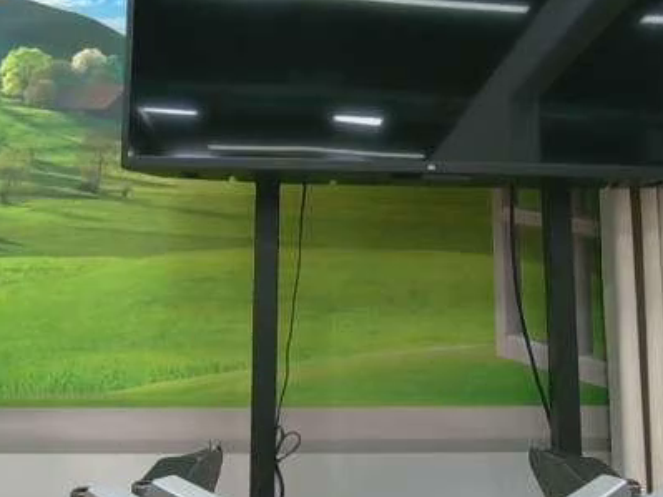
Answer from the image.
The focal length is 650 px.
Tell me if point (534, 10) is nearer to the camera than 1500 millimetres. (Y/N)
Y
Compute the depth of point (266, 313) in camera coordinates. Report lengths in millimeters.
1078 millimetres
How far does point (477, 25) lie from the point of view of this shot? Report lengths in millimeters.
1071 millimetres
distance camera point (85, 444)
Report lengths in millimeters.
1168 millimetres
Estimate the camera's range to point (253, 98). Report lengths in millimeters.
1033 millimetres
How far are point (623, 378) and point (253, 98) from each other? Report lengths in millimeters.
767 millimetres
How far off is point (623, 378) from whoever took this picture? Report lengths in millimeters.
1079 millimetres
